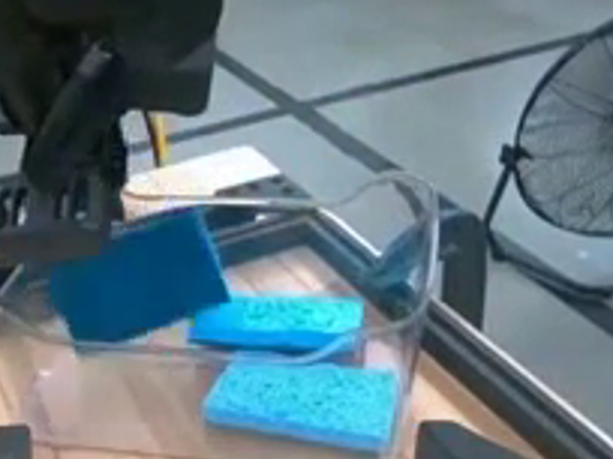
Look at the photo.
What is the distance between the camera and point <295, 418>? Give it in m. Leave out the unit. -> 0.54
Determine the distance from point <545, 142> to point <40, 190>. Give it in m. Leave out the unit. -> 1.79
How far off is point <250, 43> from point <551, 163>? Give it in m. Leave out the unit. -> 1.84
